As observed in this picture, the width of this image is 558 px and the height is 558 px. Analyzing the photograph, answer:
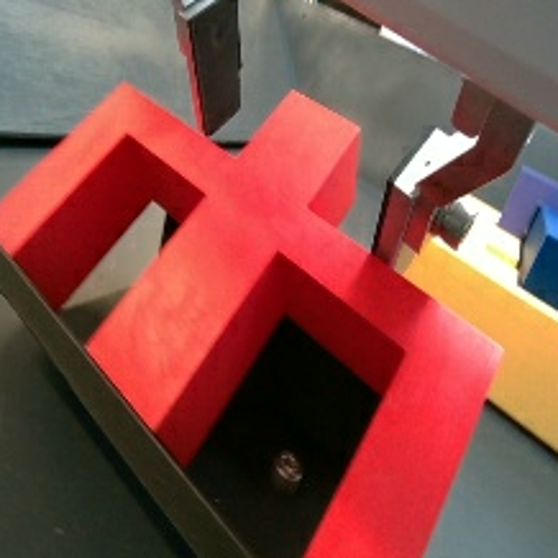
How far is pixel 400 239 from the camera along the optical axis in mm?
113

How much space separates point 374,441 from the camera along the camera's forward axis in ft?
0.315

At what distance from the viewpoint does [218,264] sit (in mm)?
121

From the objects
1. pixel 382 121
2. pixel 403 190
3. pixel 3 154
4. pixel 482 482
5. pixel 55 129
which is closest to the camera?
pixel 403 190

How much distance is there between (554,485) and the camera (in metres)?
0.209

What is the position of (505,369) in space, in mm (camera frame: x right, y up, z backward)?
(131, -39, -233)

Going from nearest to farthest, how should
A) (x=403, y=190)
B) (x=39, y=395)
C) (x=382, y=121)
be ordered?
(x=403, y=190) < (x=39, y=395) < (x=382, y=121)

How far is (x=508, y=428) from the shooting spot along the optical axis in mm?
232

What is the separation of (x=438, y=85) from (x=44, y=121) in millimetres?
453

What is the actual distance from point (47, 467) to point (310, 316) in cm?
8.7

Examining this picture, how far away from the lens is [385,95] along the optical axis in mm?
545

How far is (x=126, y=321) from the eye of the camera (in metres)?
0.115

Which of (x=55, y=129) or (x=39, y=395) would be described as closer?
(x=39, y=395)

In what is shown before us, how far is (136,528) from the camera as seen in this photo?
0.381 feet

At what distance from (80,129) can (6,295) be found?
0.209 ft

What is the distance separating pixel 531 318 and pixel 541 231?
0.056 meters

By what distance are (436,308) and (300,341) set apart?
0.190ft

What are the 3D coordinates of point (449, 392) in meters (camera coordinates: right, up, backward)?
(0.042, -0.021, -0.099)

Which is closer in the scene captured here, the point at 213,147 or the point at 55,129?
the point at 213,147

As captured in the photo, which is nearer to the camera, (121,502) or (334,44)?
(121,502)

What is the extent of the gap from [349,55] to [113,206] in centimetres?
49.1

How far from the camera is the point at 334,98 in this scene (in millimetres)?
580

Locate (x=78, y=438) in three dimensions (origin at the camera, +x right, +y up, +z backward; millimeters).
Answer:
(-65, -39, -129)
